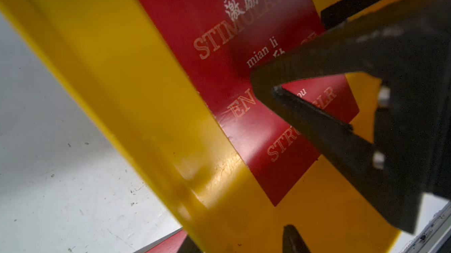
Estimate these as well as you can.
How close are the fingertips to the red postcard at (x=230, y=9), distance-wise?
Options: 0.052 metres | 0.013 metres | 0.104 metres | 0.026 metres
0.104 metres

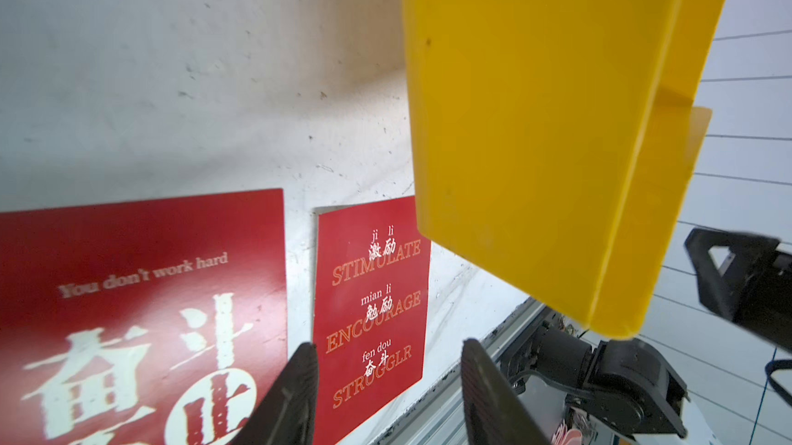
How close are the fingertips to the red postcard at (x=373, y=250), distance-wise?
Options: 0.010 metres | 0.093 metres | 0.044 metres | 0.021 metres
0.093 metres

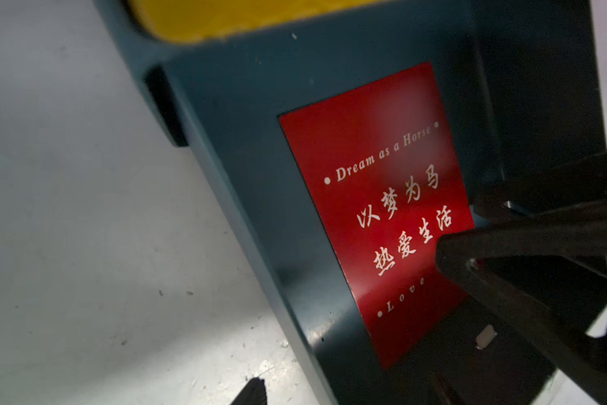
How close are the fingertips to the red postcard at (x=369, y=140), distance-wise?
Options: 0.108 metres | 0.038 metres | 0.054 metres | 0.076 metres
0.108 metres

